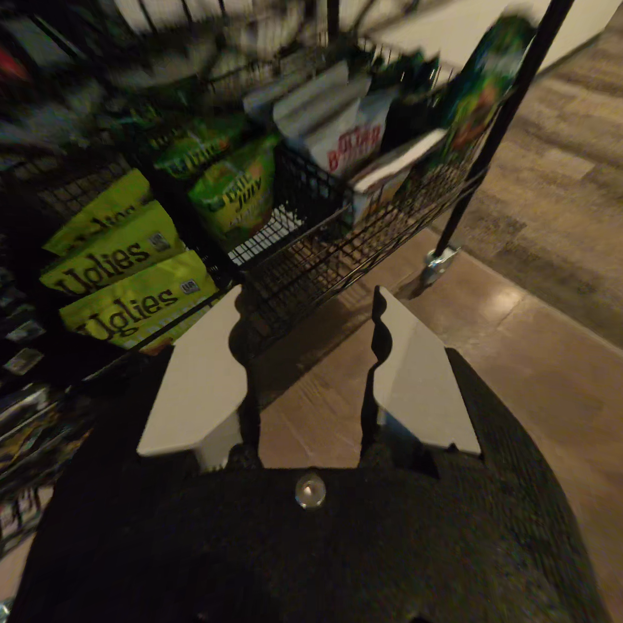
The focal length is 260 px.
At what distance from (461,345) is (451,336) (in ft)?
0.122

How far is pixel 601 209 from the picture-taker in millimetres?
1000

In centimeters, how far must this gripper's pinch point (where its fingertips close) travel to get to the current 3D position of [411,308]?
78.1

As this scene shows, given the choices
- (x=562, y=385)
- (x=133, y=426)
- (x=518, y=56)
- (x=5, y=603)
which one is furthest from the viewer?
(x=562, y=385)

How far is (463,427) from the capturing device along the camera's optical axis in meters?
0.065

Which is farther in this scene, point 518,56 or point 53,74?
point 518,56

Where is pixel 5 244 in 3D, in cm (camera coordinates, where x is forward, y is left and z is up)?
(29.2, 34.2, 7.4)

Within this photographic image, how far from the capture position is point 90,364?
25.4 cm

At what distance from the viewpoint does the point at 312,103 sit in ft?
1.096

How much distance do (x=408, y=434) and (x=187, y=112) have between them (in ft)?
1.551

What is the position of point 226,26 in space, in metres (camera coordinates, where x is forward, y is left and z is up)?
(0.141, 0.046, 0.154)

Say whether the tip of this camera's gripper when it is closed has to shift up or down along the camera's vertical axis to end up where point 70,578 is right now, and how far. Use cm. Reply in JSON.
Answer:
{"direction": "down", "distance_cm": 5.8}

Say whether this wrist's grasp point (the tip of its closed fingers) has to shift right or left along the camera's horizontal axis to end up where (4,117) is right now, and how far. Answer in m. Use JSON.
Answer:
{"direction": "left", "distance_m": 0.128}

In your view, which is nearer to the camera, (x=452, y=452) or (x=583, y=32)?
(x=452, y=452)

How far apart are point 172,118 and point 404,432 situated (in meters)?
0.429

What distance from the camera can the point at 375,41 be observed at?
0.443m

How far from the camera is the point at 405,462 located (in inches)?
2.61

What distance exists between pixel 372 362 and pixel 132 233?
67.6 cm

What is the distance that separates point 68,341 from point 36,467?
0.127 meters

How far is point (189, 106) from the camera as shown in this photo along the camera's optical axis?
15.20 inches

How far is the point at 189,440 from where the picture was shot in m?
0.062

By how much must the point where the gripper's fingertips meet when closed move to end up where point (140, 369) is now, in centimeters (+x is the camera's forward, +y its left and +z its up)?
(14.6, 19.5, -8.0)

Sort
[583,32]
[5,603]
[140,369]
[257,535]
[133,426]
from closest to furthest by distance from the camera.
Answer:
[257,535], [133,426], [140,369], [5,603], [583,32]

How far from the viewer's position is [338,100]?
33.6cm

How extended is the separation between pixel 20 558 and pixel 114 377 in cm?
80.9

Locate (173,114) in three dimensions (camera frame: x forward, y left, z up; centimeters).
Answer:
(34.6, 18.2, 26.1)
